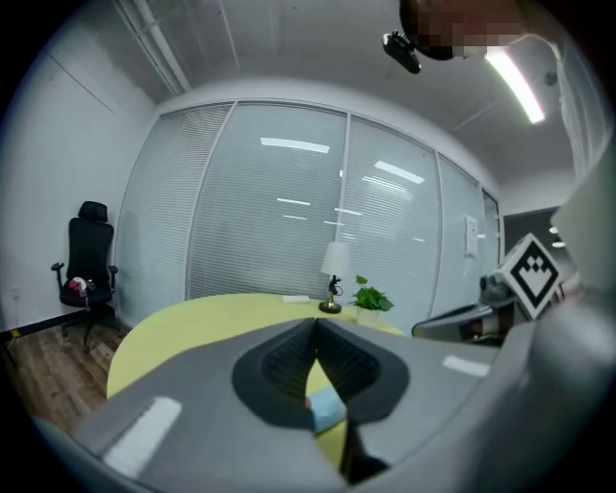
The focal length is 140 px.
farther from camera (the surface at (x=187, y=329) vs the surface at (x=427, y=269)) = The surface at (x=427, y=269)
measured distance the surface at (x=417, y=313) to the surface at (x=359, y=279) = 98.0 cm
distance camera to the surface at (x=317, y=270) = 100.8 cm
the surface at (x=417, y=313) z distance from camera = 108.6 cm
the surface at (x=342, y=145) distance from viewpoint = 106.9 cm
